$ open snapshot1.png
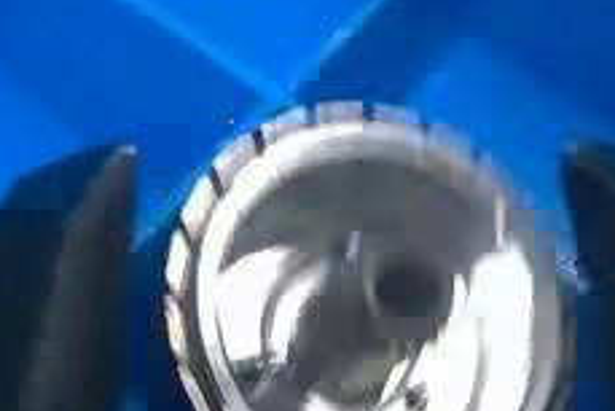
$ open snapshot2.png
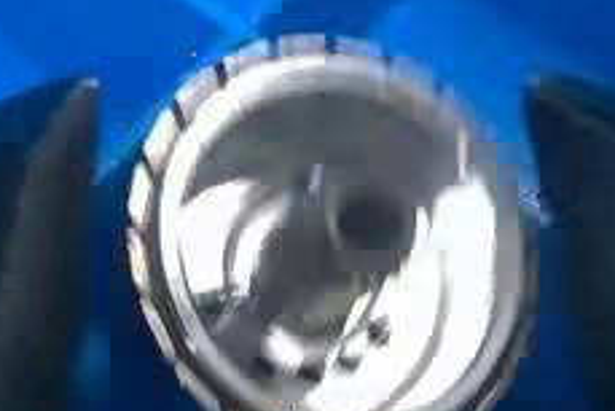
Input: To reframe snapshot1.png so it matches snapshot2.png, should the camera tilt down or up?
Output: Down
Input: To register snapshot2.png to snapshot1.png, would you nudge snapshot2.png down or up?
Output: Down
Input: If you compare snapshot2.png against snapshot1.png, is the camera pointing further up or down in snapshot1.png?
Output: Up
